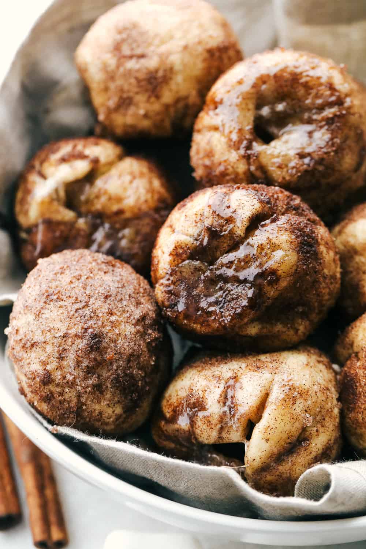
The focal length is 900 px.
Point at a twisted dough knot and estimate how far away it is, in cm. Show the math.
Position in the image: (256, 406)
Opposite edges: (161, 404), (338, 419)
Size in pixels = sqrt((338 - 161)^2 + (419 - 404)^2) = 178 px
Physical size ≈ 6.1 cm
Distance = focal length * physical size / size in pixels = 900 * 6.1 / 178 = 30.8 cm
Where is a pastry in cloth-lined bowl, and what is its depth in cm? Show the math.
Position in the image: (245, 267)
Opposite edges: (153, 256), (339, 280)
Size in pixels = sqrt((339 - 153)^2 + (280 - 256)^2) = 188 px
Physical size ≈ 6.6 cm
Distance = focal length * physical size / size in pixels = 900 * 6.6 / 188 = 31.6 cm
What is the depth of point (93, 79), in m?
0.374
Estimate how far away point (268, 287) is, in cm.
31.2
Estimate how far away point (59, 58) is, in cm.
39.5
